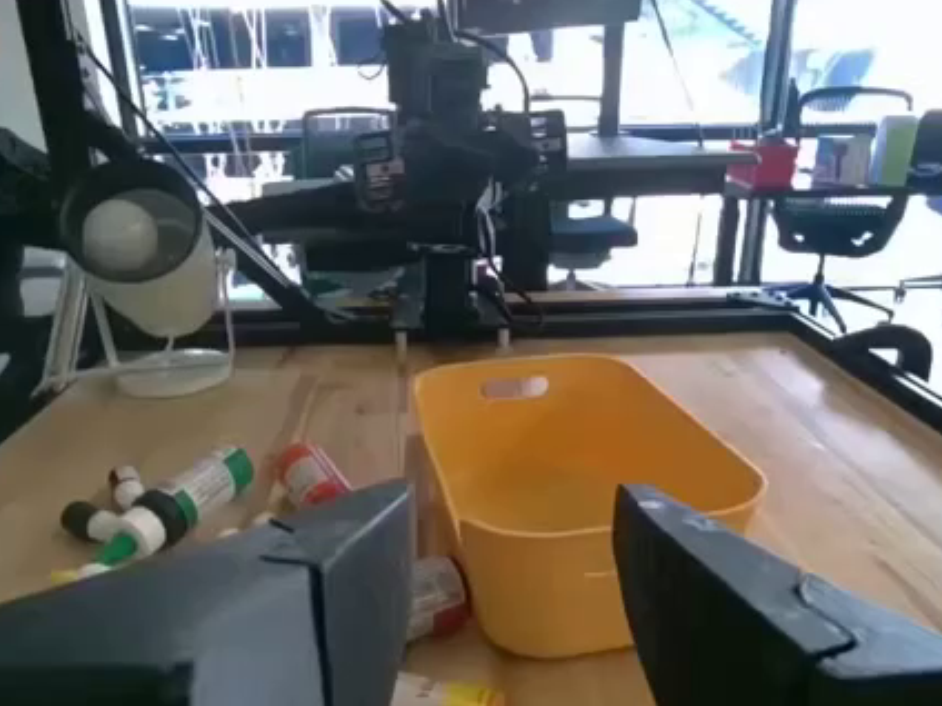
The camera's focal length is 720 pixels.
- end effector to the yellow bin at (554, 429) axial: 355 mm
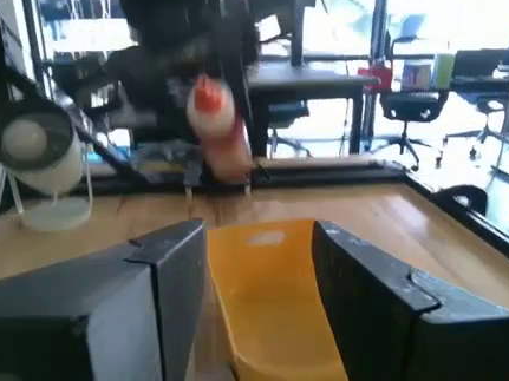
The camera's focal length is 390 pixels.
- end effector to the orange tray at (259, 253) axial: 279 mm
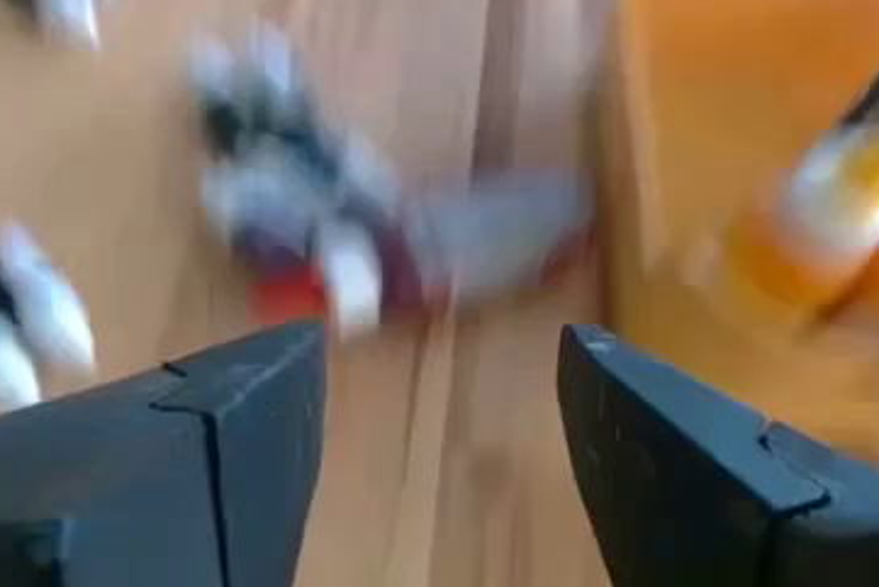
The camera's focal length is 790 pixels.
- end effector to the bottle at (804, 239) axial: 94 mm
